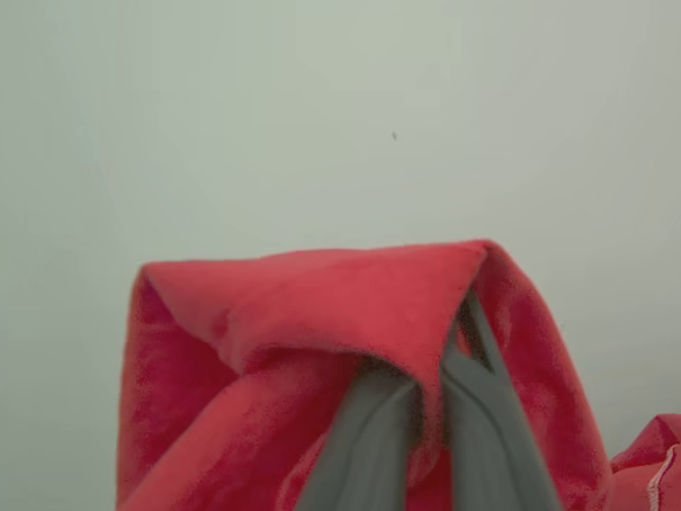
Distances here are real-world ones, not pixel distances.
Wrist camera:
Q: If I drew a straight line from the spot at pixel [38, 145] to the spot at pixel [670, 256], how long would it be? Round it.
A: approx. 73 centimetres
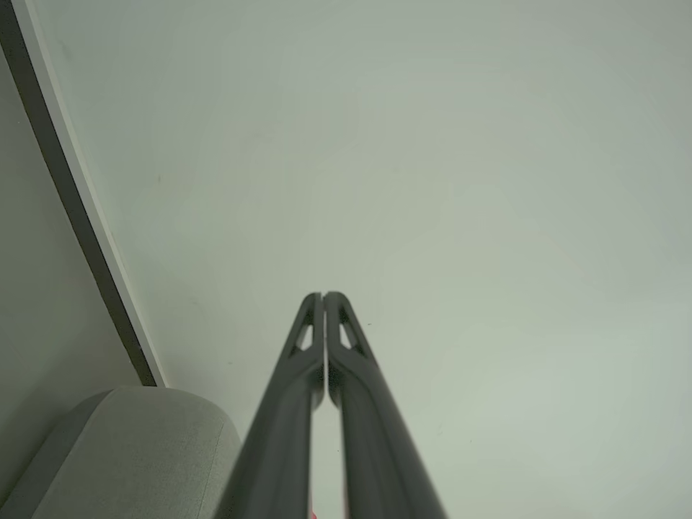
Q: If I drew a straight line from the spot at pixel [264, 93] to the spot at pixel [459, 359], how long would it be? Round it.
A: approx. 73 centimetres
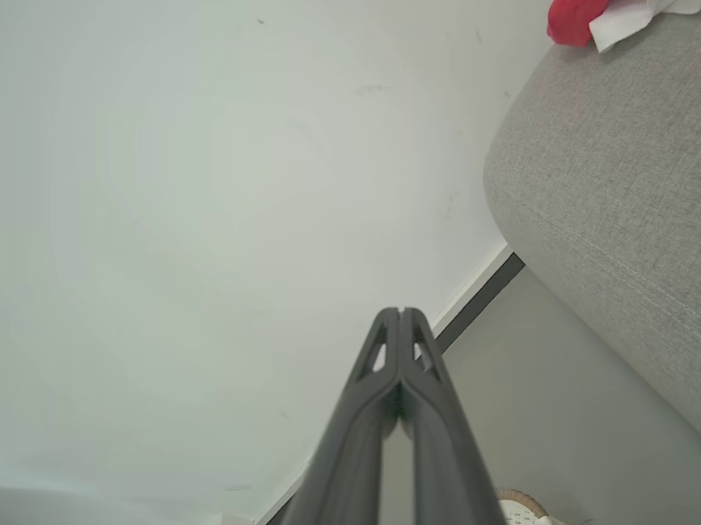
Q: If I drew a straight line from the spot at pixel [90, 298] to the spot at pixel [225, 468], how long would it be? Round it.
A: approx. 50 centimetres
